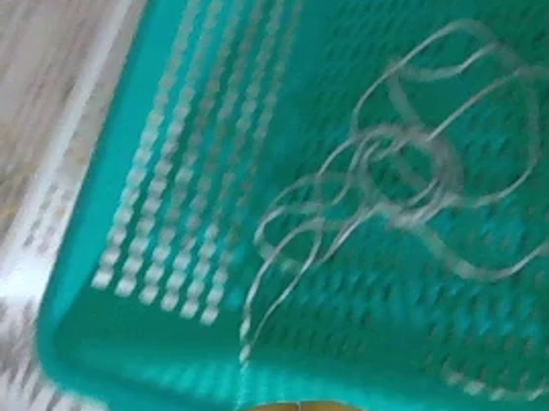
Work out how far pixel (x=491, y=1) is from the camera's viewpoint. -> Roughly 41.8 centimeters
Work out how far pixel (x=334, y=39) is from the camera's viewpoint. -> Roughly 47.3 centimeters
Work out how far pixel (x=547, y=60) is from the camera's viewpoint. -> Roughly 38.7 centimeters
Work out how far pixel (x=82, y=106) is from the camera's viewpoint. -> Roughly 42.1 centimeters
Work out how far pixel (x=104, y=375) is from the camera's viewpoint. -> Roughly 34.7 centimeters
Work out how far pixel (x=332, y=306) is from the camera's viewpoint. -> Roughly 41.0 centimeters
Looking at this photo, what's the depth of pixel (x=543, y=78)? -> Roughly 38.5 centimeters
Taking depth into account, what's the distance between pixel (x=334, y=39) and pixel (x=547, y=60)? -> Roughly 13.5 centimeters
